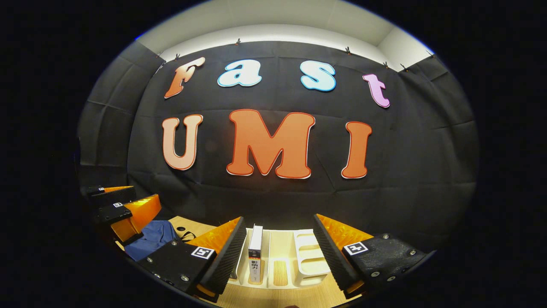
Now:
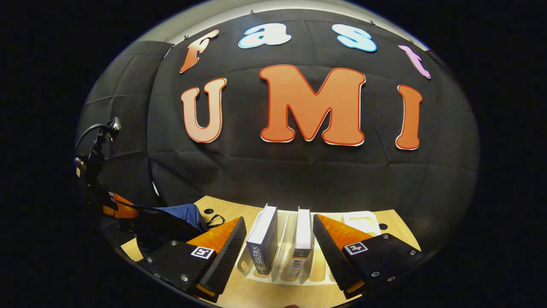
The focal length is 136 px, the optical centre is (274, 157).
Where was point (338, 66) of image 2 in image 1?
[293, 111]
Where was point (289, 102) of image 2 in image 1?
[250, 143]
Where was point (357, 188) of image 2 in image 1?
[309, 212]
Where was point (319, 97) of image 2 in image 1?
[274, 140]
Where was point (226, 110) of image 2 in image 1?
[200, 144]
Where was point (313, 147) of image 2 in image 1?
[268, 180]
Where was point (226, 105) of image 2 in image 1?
[201, 139]
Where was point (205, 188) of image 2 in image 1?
[177, 209]
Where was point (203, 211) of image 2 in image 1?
[176, 228]
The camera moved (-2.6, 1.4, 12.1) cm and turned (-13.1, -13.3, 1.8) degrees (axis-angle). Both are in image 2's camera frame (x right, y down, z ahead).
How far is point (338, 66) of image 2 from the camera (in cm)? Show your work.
In image 1: (293, 111)
Lens distortion: too large to triangulate
Depth ≈ 33.7 cm
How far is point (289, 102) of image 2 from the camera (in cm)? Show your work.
In image 1: (250, 143)
Lens distortion: too large to triangulate
Depth ≈ 42.0 cm
